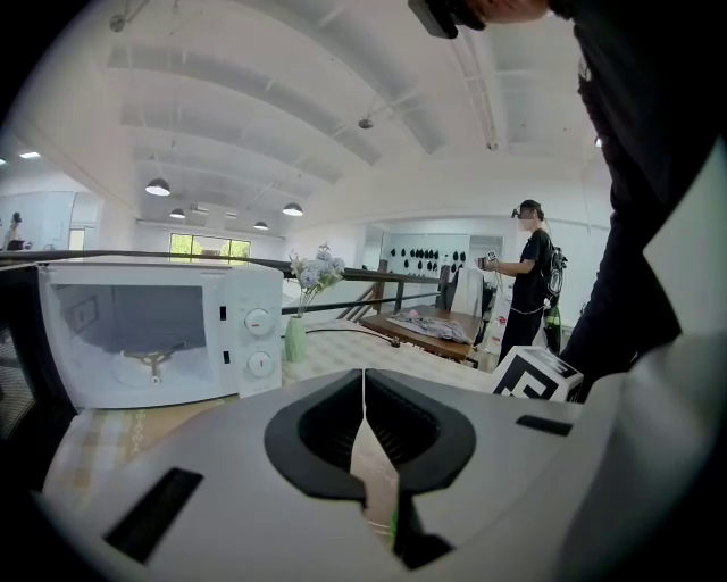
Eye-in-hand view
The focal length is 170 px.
Ranking point (247,281) and point (362,292) by depth, the farther comes out as point (362,292).
Ranking point (309,191) and point (460,250) by depth, the farther comes out as point (309,191).
Ranking point (490,232) and point (390,334) by depth, the farther comes out as point (490,232).
Point (410,268) has a depth from the camera of 499 centimeters.
The distance from point (490,232) to point (460,250) is 87 centimeters.
From point (390,334) to point (247,281) it is 78 centimeters.
